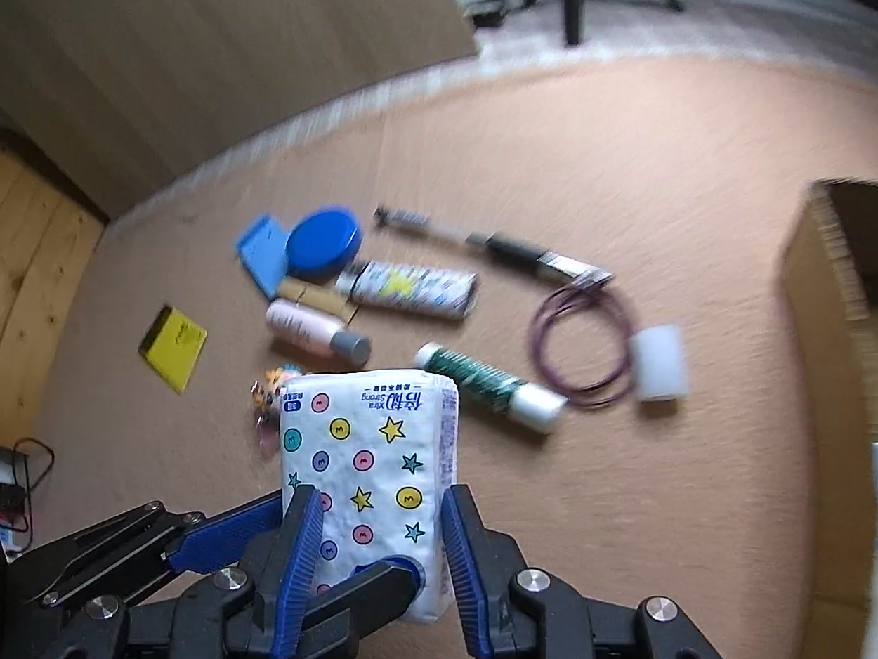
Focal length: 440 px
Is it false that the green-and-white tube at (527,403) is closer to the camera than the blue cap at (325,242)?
No
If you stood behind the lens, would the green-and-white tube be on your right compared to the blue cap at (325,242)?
Yes
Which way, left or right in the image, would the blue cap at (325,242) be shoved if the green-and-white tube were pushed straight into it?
Left
